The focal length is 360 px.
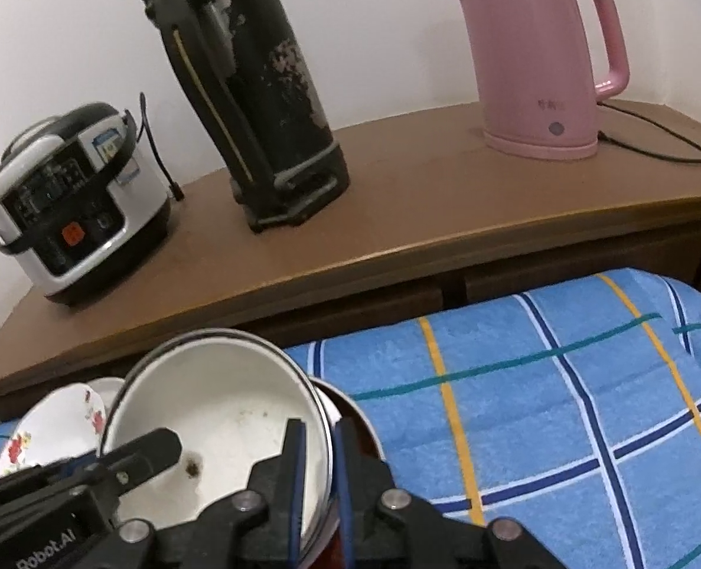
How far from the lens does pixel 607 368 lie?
0.607 feet

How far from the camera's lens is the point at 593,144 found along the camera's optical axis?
31.3 cm

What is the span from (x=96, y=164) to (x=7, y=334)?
368mm

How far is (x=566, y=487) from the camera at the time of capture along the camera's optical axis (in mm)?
142

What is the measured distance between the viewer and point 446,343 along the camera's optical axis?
23.5 cm

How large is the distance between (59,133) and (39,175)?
0.152ft

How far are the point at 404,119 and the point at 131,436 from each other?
557 mm

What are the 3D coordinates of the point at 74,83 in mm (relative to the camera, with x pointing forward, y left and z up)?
(437, 473, 396)

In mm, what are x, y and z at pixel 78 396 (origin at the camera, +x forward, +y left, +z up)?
(236, 233, -89)

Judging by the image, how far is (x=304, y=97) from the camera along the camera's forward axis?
0.950 feet

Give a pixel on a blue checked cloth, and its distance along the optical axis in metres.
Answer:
(560, 438), 0.163 metres

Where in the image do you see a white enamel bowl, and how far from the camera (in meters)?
[230,408], 0.157 meters

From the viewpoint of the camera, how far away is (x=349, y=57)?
50.6cm

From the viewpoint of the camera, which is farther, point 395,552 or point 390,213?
point 390,213

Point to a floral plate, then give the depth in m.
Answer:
[52, 419], 0.231 m

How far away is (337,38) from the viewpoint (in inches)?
19.05

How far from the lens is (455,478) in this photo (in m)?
0.163

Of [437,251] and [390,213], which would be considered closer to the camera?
[437,251]

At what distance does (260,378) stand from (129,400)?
0.066 meters

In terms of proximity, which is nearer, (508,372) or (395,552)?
(395,552)
